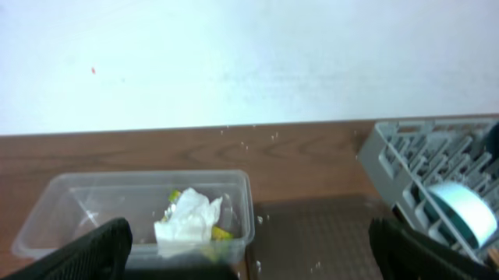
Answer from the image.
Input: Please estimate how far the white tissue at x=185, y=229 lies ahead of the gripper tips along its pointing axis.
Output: 234 mm
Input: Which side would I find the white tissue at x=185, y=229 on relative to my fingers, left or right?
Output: left
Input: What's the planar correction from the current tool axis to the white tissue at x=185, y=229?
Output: left by 106 mm, then down by 239 mm
